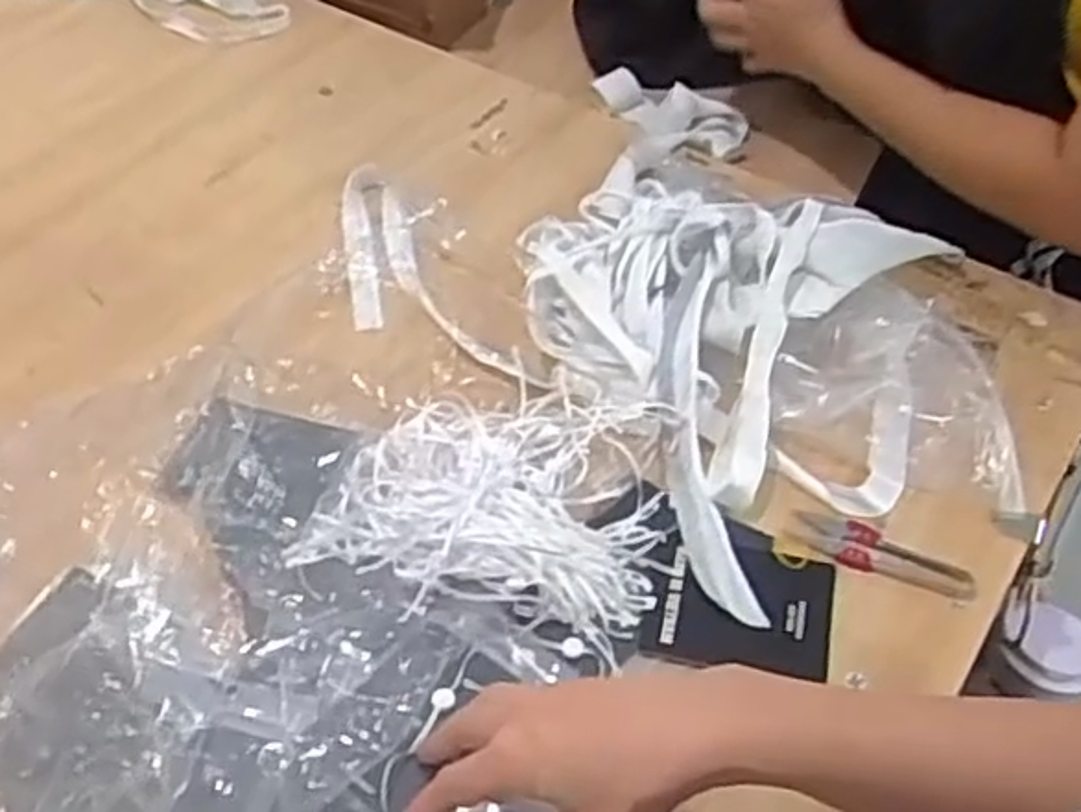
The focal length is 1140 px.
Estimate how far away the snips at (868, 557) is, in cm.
64.7
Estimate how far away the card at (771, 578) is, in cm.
62.7
